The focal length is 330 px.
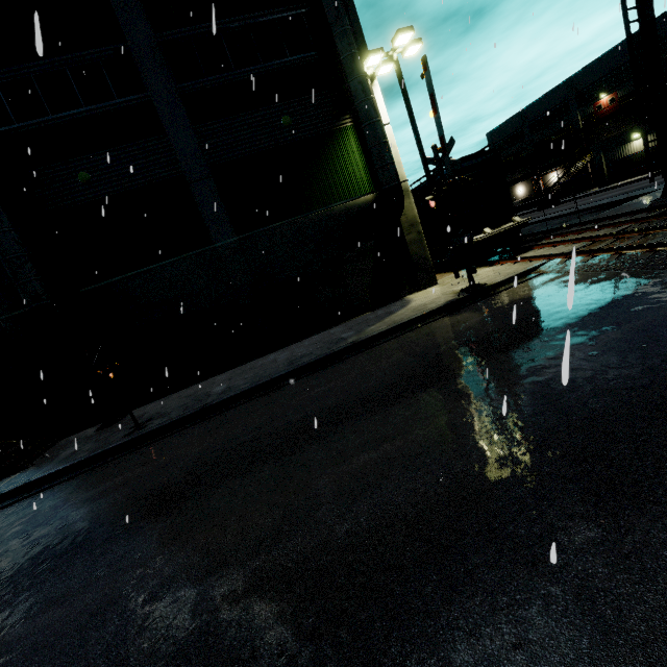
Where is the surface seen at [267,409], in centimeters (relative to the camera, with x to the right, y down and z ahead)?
(-173, 198, 873)

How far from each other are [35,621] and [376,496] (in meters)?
4.64

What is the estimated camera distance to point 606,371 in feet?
16.5

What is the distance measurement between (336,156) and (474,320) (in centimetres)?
958

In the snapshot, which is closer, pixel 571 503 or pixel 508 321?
pixel 571 503

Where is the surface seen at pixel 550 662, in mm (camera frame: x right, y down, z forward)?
(1428, 2161, 2191)

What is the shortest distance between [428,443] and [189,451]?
227 inches

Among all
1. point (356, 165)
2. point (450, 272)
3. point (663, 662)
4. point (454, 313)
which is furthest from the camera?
point (450, 272)

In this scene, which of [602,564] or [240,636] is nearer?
[602,564]

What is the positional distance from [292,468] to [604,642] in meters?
4.18

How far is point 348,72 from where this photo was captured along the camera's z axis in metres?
12.9

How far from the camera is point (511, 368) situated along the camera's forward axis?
614 cm

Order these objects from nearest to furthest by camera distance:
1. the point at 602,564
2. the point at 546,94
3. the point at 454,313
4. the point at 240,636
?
the point at 602,564 < the point at 240,636 < the point at 454,313 < the point at 546,94

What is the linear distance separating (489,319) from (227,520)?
795 centimetres

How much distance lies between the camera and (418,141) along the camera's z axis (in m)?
14.4

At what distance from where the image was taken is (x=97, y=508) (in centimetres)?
674

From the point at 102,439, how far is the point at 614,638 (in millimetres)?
12660

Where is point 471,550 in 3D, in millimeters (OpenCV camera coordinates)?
(1285, 2022, 3104)

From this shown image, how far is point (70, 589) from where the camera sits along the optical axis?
4.63m

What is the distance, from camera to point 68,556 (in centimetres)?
545

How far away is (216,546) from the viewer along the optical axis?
4398mm

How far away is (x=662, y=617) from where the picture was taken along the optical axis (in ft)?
7.23
